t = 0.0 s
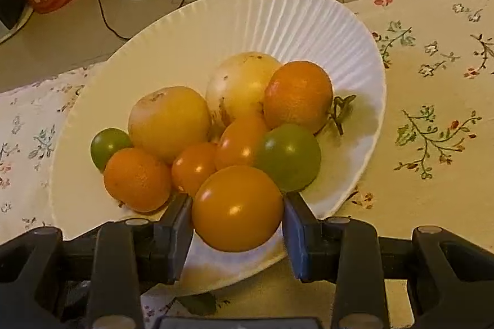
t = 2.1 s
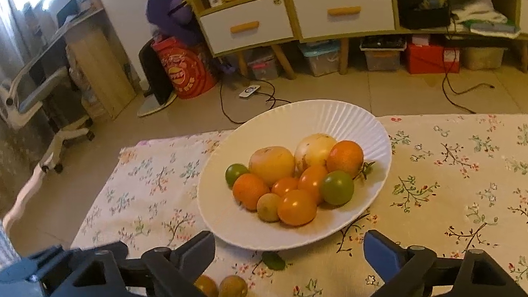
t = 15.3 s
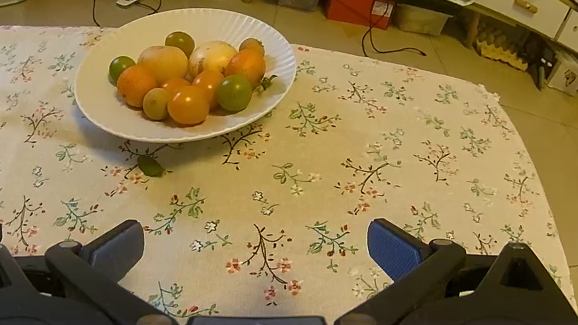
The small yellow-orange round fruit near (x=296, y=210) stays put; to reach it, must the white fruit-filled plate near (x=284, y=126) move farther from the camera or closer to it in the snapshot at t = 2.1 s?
Closer
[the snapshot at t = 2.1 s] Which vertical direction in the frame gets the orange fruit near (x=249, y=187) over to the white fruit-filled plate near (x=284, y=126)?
Up
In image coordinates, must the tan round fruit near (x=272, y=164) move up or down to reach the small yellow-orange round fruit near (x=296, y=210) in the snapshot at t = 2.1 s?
Down
